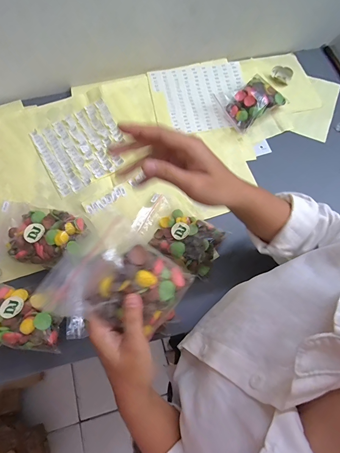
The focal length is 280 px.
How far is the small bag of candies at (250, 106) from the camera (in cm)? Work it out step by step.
Edges: (227, 121), (275, 88)
Actual size ≈ 10.8 cm
Size in the image = √((275 − 227)² + (121 − 88)²) = 58 px
Distance from the camera = focal length × actual size ÷ size in the image = 280 × 10.8 ÷ 58 = 52.1 cm
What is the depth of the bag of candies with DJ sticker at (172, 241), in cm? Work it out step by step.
Edges: (139, 211), (217, 258)
Actual size ≈ 14.5 cm
Size in the image = √((217 − 139)² + (258 − 211)²) = 91 px
Distance from the camera = focal length × actual size ÷ size in the image = 280 × 14.5 ÷ 91 = 44.6 cm
